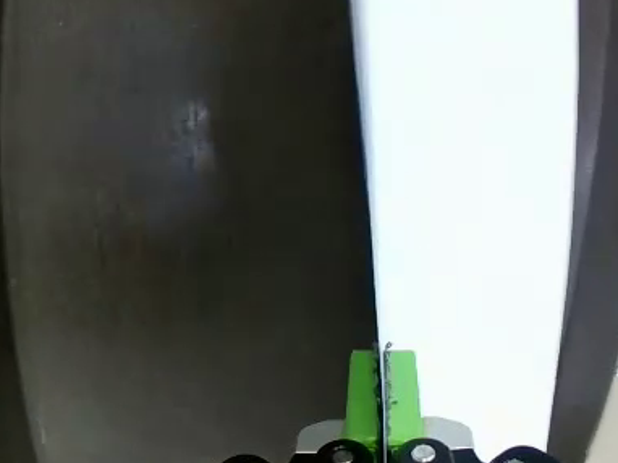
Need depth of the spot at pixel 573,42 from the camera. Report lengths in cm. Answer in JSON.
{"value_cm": 23.7}
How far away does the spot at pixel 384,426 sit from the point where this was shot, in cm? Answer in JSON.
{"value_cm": 12.0}
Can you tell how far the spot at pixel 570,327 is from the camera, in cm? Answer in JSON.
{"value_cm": 28.1}
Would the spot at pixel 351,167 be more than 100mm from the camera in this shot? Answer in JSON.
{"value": true}
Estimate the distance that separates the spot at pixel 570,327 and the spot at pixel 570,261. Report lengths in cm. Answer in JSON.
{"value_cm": 3.8}
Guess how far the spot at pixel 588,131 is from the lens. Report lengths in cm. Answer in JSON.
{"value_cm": 25.3}
